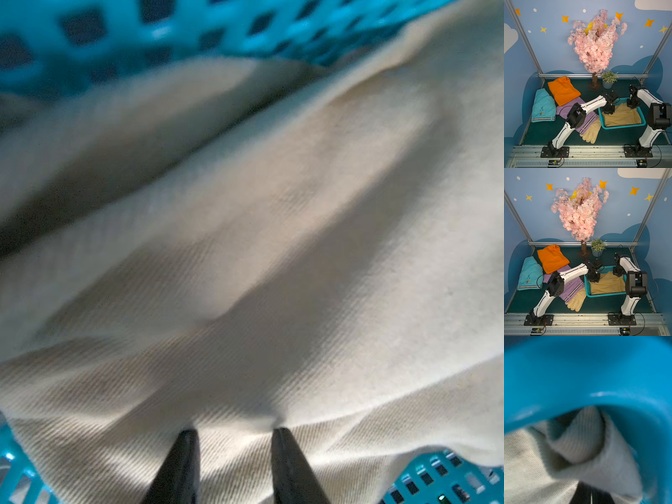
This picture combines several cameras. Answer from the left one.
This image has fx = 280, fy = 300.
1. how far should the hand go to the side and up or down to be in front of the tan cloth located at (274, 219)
11mm right / 60mm up
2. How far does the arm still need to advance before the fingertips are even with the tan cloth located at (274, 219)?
Around 17mm
